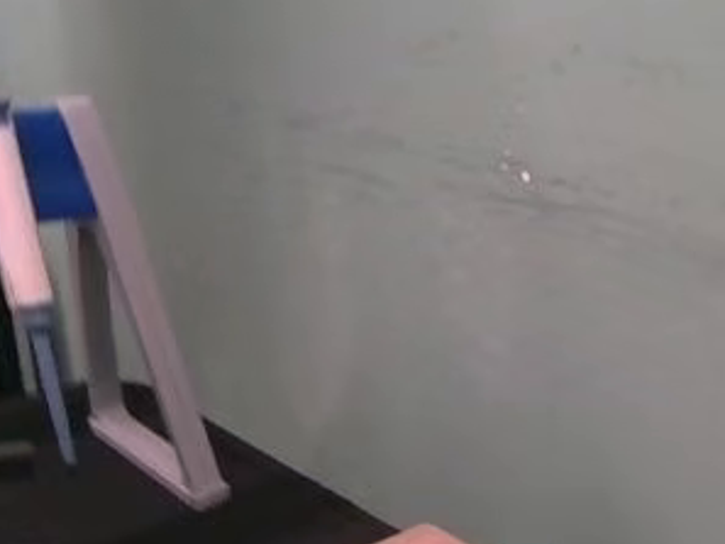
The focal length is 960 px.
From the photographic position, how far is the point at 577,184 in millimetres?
822

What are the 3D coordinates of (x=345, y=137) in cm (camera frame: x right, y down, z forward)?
(-1.4, -14.2, 106.3)

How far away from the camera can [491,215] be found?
905 mm

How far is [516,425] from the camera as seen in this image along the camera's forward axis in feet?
2.987

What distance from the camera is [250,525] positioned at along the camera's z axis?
0.630m

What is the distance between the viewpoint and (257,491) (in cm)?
67.4

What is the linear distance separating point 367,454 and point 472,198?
345 millimetres

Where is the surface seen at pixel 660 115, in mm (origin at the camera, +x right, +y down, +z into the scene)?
(236, -125, 750)

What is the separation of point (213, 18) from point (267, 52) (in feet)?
0.384

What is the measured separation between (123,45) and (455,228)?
2.227ft

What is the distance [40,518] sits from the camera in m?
0.623

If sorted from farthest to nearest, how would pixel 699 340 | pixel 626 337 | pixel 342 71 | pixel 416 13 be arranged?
1. pixel 342 71
2. pixel 416 13
3. pixel 626 337
4. pixel 699 340

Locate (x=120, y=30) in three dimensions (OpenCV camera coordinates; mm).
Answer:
(-320, -325, 1417)

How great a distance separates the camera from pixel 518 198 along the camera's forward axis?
87.7 cm

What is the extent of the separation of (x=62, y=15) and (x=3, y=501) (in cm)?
106.8

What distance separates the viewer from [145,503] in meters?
0.647

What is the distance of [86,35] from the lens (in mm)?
1503

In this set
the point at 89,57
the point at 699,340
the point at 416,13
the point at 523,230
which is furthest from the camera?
the point at 89,57

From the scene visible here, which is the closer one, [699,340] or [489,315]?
[699,340]

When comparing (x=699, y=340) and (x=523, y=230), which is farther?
(x=523, y=230)

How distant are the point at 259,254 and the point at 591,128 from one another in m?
0.532

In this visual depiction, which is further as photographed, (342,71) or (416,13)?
(342,71)

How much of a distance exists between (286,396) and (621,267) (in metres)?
0.548
